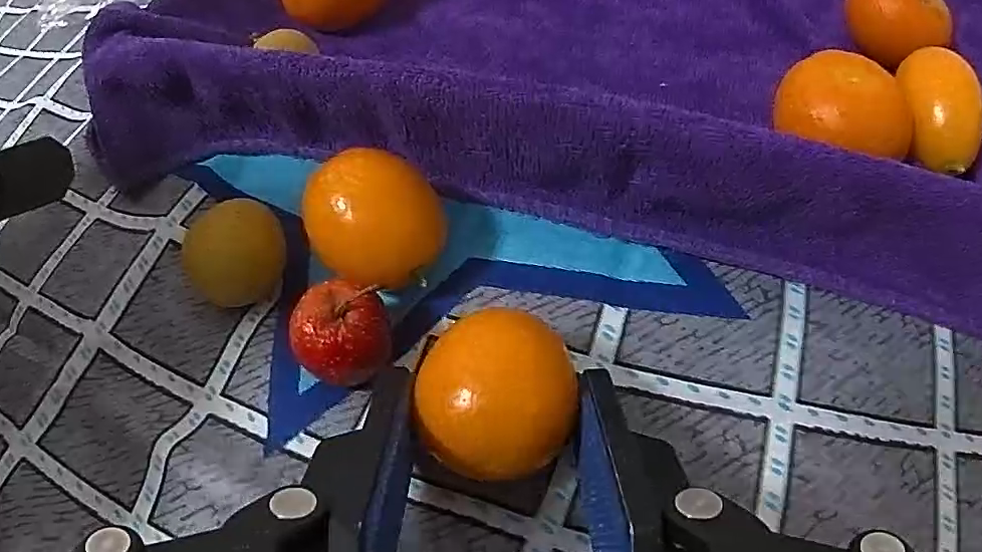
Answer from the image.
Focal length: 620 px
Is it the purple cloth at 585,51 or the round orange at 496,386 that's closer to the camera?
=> the round orange
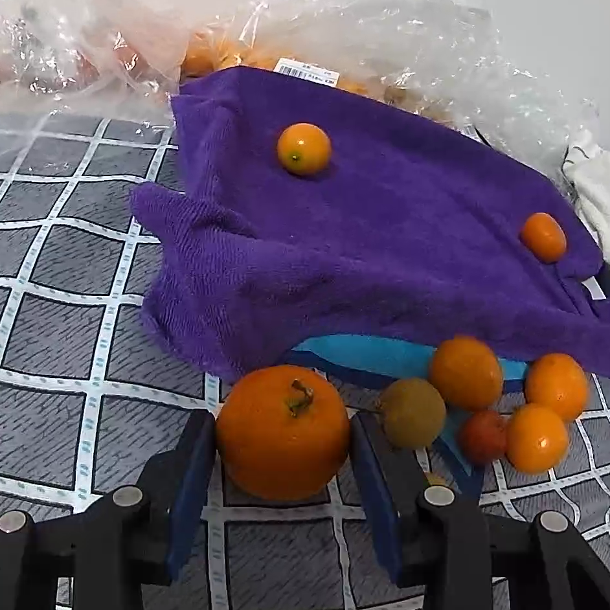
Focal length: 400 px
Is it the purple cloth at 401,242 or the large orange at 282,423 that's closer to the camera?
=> the large orange
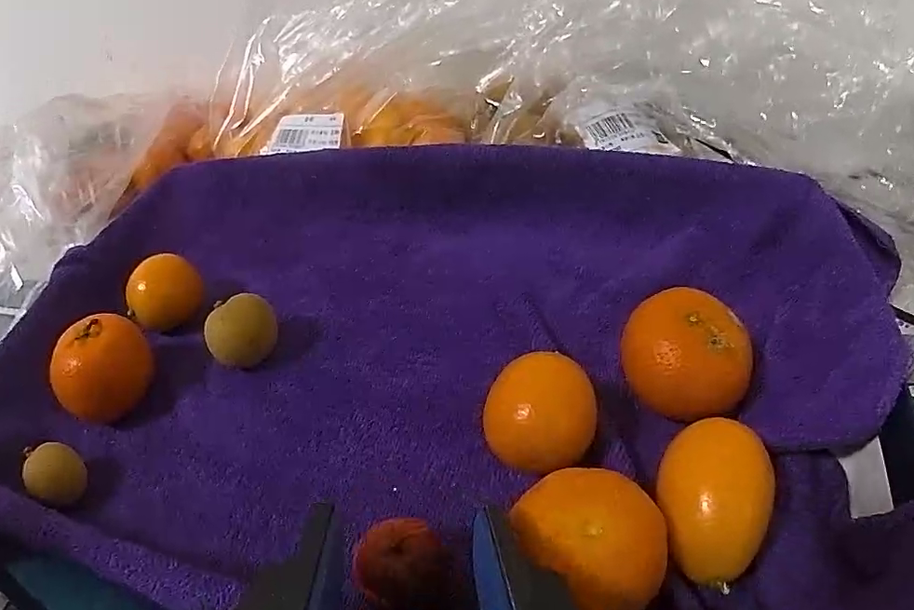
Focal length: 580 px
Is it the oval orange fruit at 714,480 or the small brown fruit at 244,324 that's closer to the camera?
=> the oval orange fruit
